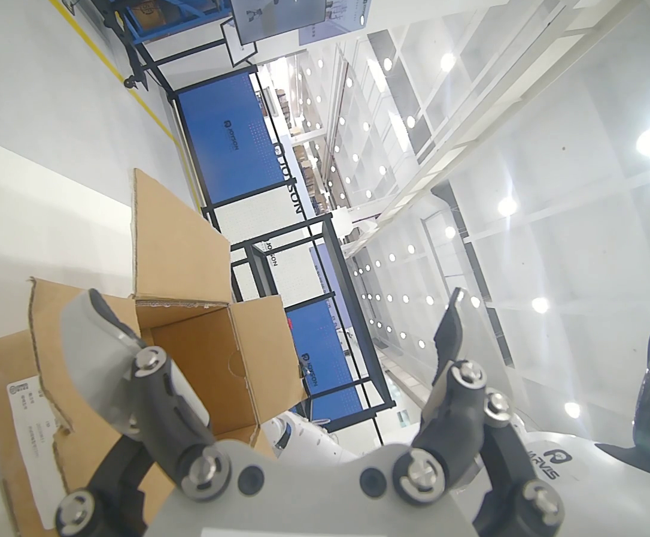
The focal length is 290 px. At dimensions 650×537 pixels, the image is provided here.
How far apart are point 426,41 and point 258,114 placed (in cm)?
281.3

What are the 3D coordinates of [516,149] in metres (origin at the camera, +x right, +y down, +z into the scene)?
(2.852, -1.766, 4.294)

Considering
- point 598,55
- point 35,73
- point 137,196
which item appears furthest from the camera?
point 598,55

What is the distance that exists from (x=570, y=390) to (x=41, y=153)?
21.193ft

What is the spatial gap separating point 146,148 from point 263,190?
4.442 ft

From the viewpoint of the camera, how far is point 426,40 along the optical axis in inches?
166.96

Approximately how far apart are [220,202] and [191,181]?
1.448ft

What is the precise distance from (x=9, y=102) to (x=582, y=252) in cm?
565.5

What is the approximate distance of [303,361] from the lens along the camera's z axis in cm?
321.3

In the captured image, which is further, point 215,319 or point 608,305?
point 608,305

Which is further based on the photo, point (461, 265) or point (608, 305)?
point (461, 265)

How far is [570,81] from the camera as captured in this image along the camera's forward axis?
353.0cm

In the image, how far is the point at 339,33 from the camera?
10.980 ft

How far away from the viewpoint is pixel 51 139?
1.264 metres

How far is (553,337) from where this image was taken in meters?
4.407

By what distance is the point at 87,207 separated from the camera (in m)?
0.441

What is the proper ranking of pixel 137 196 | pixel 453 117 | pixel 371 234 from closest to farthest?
1. pixel 137 196
2. pixel 453 117
3. pixel 371 234

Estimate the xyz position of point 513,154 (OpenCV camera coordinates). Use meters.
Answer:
(2.840, -1.705, 4.348)

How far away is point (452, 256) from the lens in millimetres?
5804

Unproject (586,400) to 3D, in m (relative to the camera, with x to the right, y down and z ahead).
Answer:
(3.993, 1.989, 4.172)

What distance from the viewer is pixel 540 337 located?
458.1 cm

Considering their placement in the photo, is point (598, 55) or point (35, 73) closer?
point (35, 73)

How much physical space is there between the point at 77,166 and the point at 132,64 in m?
1.813
